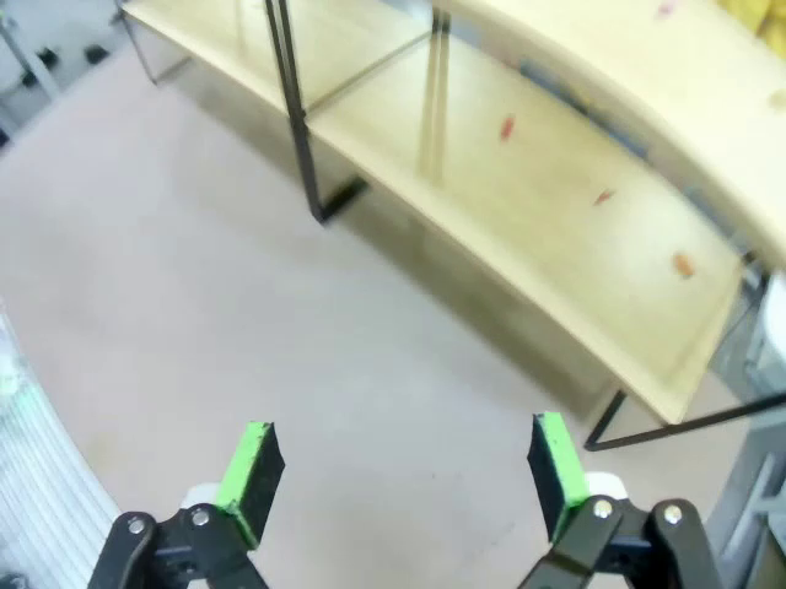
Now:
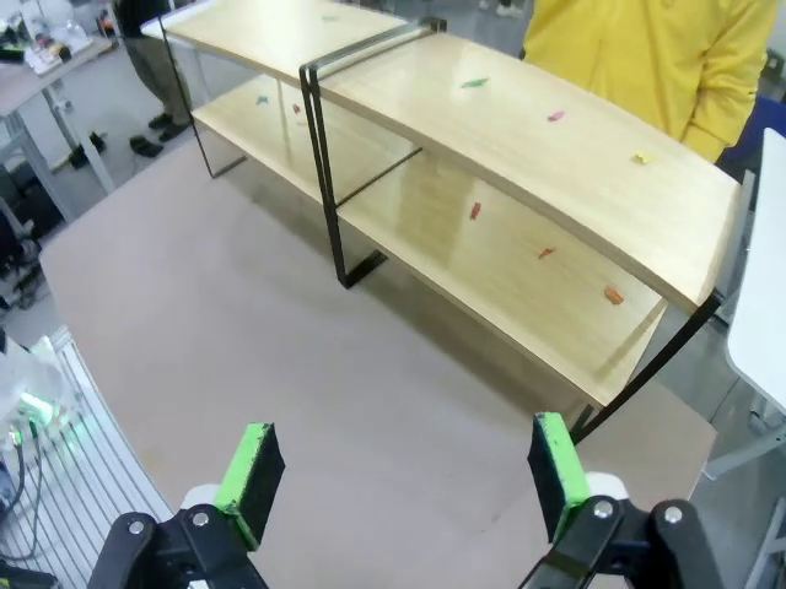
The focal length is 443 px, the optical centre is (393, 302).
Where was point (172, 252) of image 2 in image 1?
[103, 181]
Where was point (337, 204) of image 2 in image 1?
[305, 110]
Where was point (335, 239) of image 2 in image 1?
[305, 158]
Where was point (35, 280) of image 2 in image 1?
out of view
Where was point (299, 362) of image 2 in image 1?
[259, 325]
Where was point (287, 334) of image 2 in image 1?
[244, 286]
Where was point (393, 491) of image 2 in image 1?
[385, 498]
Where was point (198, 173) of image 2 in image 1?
[138, 80]
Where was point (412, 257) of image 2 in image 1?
[416, 193]
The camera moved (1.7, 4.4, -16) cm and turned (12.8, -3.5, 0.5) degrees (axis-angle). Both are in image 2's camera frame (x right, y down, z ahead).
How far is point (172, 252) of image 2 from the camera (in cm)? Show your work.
In image 1: (103, 181)
Lens distortion: too large to triangulate
Estimated depth: about 73.3 cm
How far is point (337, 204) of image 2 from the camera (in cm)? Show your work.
In image 1: (305, 110)
Lens distortion: too large to triangulate
Estimated depth: about 56.1 cm
